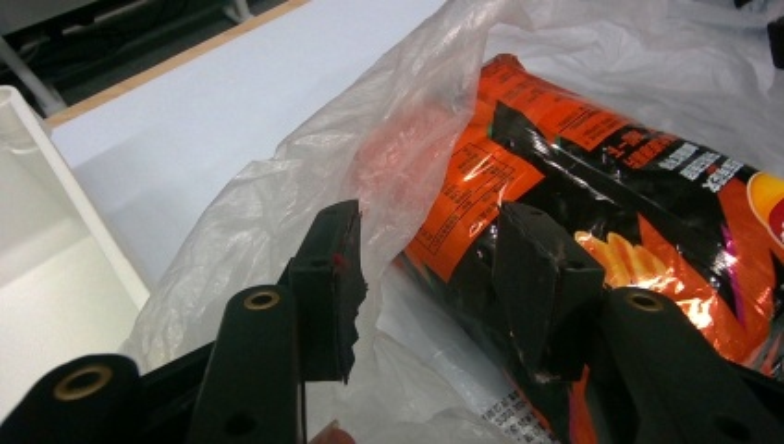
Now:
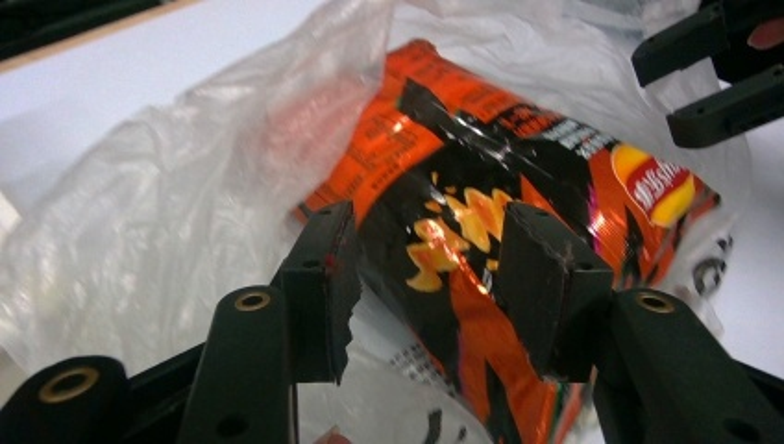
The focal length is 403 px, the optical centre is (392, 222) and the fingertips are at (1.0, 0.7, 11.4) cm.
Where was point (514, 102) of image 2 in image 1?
[621, 125]
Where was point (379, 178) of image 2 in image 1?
[476, 217]
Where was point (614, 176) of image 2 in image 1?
[753, 214]
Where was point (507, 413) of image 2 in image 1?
out of view
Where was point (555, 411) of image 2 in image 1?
out of view
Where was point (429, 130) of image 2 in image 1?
[527, 161]
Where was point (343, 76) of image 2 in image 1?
[431, 105]
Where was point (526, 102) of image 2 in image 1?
[632, 124]
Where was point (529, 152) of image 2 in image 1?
[645, 186]
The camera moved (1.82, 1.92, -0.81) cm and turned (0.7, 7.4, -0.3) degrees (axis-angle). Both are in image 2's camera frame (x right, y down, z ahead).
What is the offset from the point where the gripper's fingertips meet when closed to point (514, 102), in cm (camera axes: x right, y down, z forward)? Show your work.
Same point in image 1: (621, 125)
Lens distortion: small
With the camera's turn undone = (621, 125) rotated by (-0.7, -7.4, 0.3) degrees = (556, 137)
Shift in x = 556 - 514 = 42 px
Pixels from centre = 556 - 392 = 164 px
Depth = (focal length * move right - pixels from centre * move ahead) / shift = (403 * 1.82 - 164 * (-0.81)) / 42 = (733.46 - (-132.84)) / 42 = 866.3 / 42 = 20.6 cm
Right of the camera = (x - centre x) * depth / focal length = (514 - 392) * 20.6 / 403 = 6.2 cm
Down from the camera = (y - centre y) * depth / focal length = (102 - 222) * 20.6 / 403 = -6.1 cm
From the fingertips = (right, down, depth) - fingertips = (6.2, -6.1, 20.6) - (1.0, 0.7, 11.4) = (5.2, -6.8, 9.2) cm
Between the fingers? no
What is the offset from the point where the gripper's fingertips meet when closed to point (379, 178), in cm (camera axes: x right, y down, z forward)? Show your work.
Same point in image 1: (476, 217)
Lens distortion: small
With the camera's turn undone = (476, 217) rotated by (-0.7, -7.4, 0.3) degrees = (423, 222)
Shift in x = 423 - 379 = 44 px
Pixels from centre = 423 - 392 = 31 px
Depth = (focal length * move right - pixels from centre * move ahead) / shift = (403 * 1.82 - 31 * (-0.81)) / 44 = (733.46 - (-25.11)) / 44 = 758.57 / 44 = 17.2 cm
Right of the camera = (x - centre x) * depth / focal length = (379 - 392) * 17.2 / 403 = -0.6 cm
Down from the camera = (y - centre y) * depth / focal length = (178 - 222) * 17.2 / 403 = -1.9 cm
From the fingertips = (right, down, depth) - fingertips = (-0.6, -1.9, 17.2) - (1.0, 0.7, 11.4) = (-1.6, -2.6, 5.8) cm
Between the fingers? no
